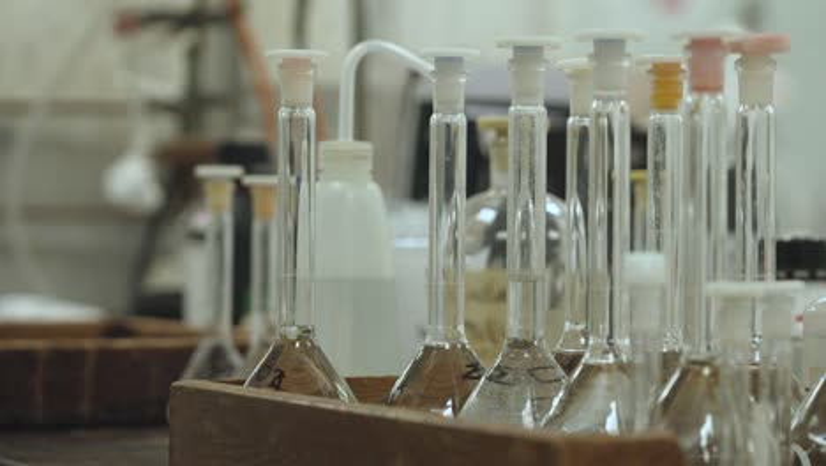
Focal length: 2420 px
The white plastic stopper at pixel (528, 67) is how far from the glass flask neck at pixel (608, 214) (meters)?
=> 0.09
What's the range from the camera to the glass laboratory glassware at pixel (604, 251) (meters)?
=> 1.25
what's the real distance the pink plastic stopper at pixel (761, 45) to the glass laboratory glassware at pixel (604, 251)
(in meters)
=> 0.13
Find the distance between pixel (297, 269) and pixel (479, 292). (in meters)
=> 0.32
Is it the case that the glass flask neck at pixel (608, 214) lies farther from the camera than pixel (479, 292)? (yes/no)
=> no
distance from camera to the pink plastic stopper at pixel (761, 45) (meters)?
=> 1.25
